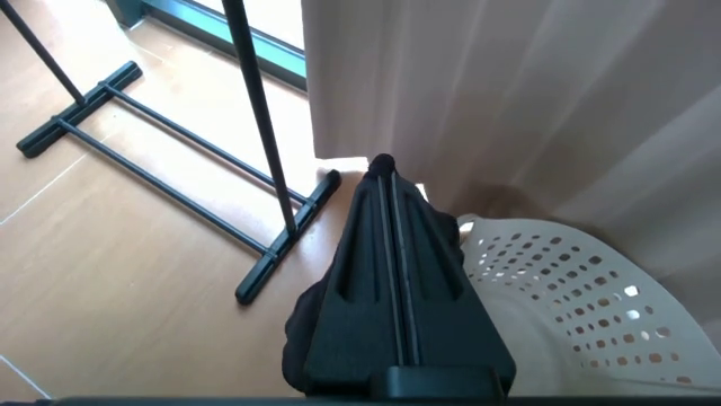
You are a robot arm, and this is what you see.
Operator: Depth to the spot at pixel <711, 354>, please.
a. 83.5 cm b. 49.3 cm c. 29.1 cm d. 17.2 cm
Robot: b
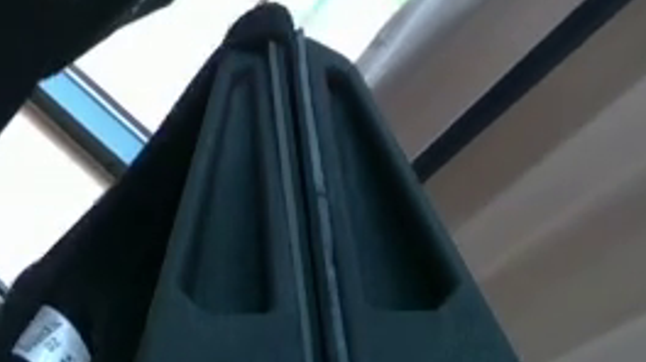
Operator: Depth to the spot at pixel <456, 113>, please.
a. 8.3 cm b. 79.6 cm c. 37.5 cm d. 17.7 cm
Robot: b
